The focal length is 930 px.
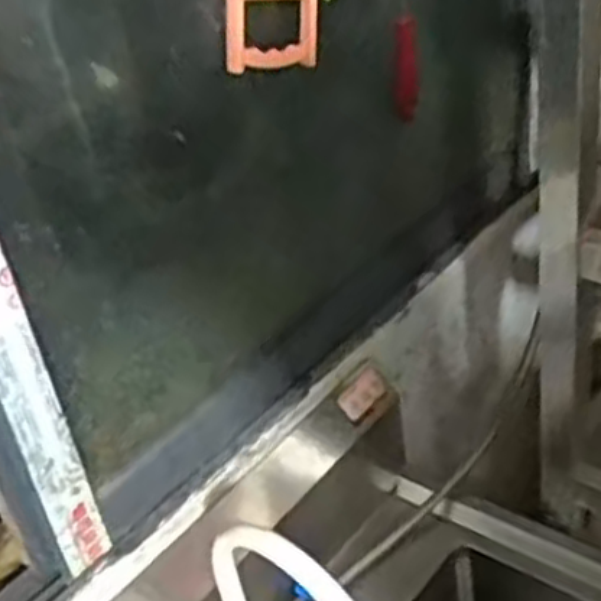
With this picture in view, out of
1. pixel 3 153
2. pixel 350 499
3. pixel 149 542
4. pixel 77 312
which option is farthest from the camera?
pixel 350 499

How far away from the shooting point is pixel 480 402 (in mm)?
1340

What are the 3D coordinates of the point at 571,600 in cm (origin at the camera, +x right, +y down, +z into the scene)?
(28.1, 31.0, 95.8)

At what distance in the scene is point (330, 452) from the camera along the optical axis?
101.6 centimetres

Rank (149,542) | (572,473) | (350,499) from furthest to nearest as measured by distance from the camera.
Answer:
(350,499) → (572,473) → (149,542)

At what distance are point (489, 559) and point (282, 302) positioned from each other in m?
0.357

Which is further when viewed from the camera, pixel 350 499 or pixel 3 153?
pixel 350 499

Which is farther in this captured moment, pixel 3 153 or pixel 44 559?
pixel 44 559

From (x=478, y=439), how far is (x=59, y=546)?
0.693m

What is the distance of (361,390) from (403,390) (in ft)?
0.416

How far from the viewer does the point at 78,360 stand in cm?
76.7

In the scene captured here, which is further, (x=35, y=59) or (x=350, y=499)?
(x=350, y=499)

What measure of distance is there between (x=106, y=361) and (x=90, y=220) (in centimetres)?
11.9

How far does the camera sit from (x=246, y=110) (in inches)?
33.50

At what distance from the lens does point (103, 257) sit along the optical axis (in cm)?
77.3

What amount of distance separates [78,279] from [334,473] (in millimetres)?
422

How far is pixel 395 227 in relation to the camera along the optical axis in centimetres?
113.7

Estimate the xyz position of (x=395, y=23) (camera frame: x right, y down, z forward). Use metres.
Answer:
(0.102, -0.300, 0.995)

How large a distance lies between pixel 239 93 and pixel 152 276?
18.0 cm

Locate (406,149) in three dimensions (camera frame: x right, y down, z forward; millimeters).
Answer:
(127, -181, 1104)

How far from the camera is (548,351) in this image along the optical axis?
0.948m

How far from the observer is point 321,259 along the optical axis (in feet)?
3.340

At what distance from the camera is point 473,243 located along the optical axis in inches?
46.70
